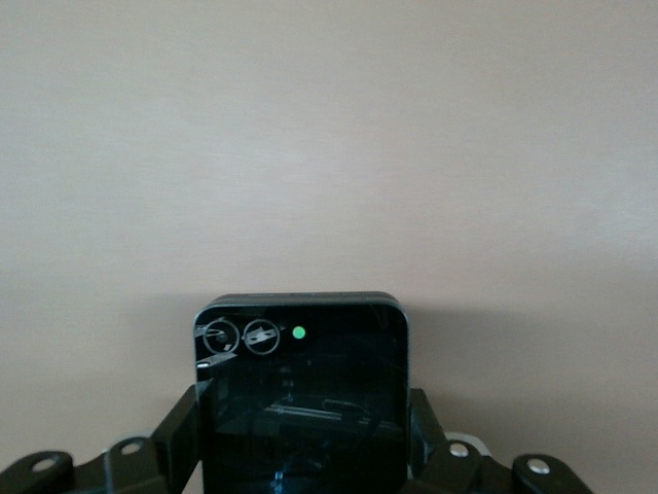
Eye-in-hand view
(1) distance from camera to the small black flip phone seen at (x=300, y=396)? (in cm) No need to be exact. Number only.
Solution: 13
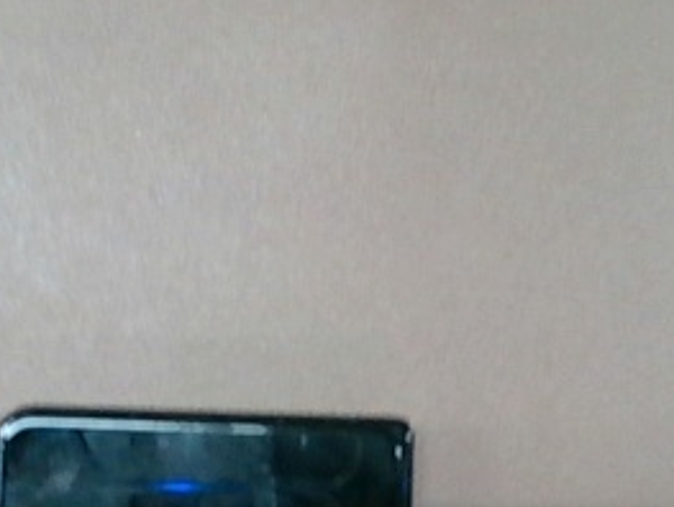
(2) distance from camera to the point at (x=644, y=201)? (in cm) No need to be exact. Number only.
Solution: 19
